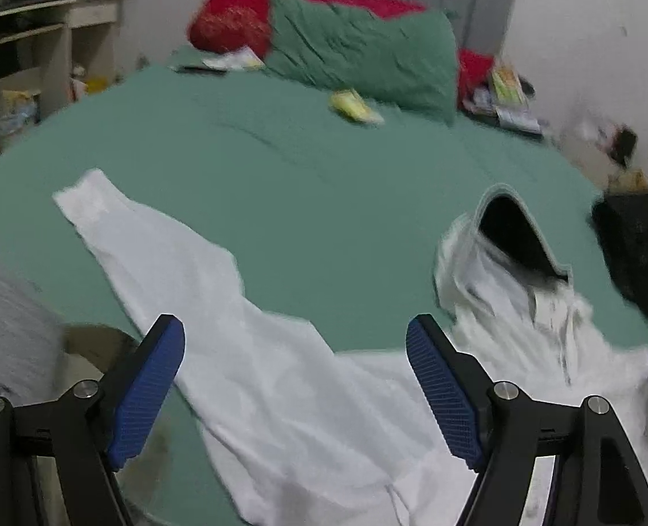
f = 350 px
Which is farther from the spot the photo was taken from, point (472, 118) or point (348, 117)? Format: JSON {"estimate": "point (472, 118)"}
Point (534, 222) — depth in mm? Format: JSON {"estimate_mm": 577}
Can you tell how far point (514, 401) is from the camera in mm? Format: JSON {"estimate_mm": 71}
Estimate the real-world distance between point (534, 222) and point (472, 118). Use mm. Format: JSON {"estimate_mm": 652}
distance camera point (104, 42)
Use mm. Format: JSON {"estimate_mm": 1164}
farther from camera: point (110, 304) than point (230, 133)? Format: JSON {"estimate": false}
